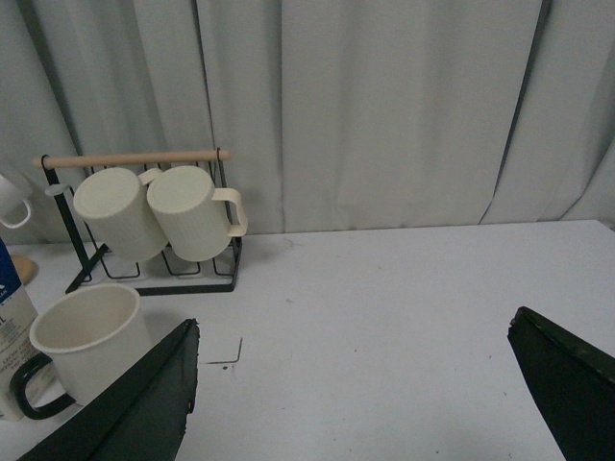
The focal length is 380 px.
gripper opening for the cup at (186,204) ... 9.3cm.
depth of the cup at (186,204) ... 42.2cm.
